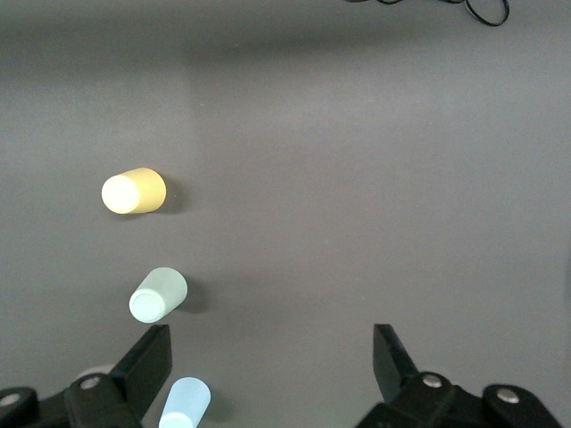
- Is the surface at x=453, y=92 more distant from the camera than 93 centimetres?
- No.
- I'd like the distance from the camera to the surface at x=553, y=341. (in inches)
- 24.9 inches, roughly.
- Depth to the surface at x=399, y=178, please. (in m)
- Maybe 0.585 metres.
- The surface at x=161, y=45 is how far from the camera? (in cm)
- Maybe 55.1 centimetres.
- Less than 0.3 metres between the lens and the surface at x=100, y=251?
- No.
